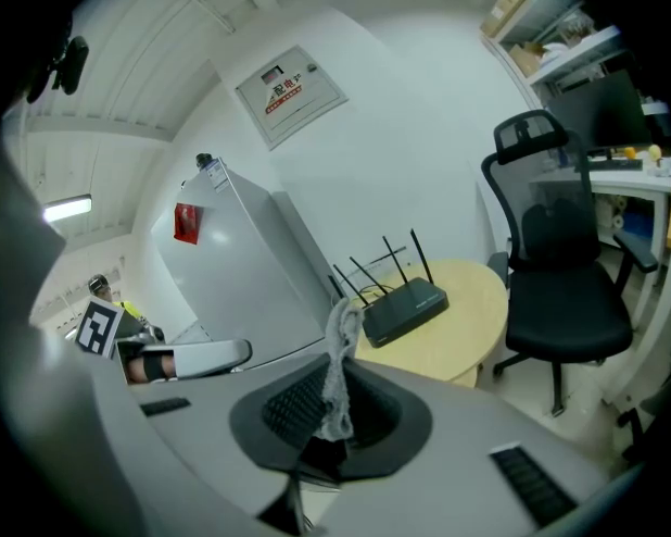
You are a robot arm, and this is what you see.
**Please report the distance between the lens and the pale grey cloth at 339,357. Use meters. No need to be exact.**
Roughly 0.10 m.

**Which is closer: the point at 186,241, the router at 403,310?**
The router at 403,310.

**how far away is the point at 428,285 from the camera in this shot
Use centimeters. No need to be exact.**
Roughly 47 cm.

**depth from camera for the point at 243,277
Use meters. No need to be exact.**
Roughly 0.59 m.

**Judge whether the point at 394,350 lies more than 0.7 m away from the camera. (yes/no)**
No.

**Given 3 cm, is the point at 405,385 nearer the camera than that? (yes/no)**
No.

